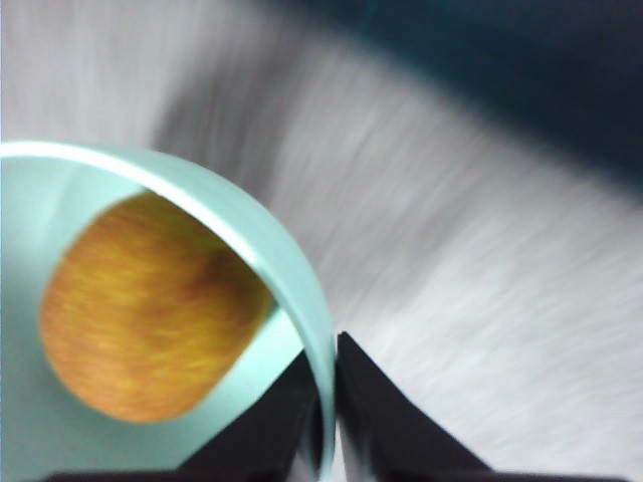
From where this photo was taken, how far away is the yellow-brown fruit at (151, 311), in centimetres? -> 10.8
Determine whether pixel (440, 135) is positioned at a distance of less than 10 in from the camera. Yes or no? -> yes
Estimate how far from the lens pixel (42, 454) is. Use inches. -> 5.1
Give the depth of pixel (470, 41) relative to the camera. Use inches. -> 5.7
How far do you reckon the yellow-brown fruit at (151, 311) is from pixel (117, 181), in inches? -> 1.7
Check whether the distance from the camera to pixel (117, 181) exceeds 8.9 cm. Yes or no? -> yes
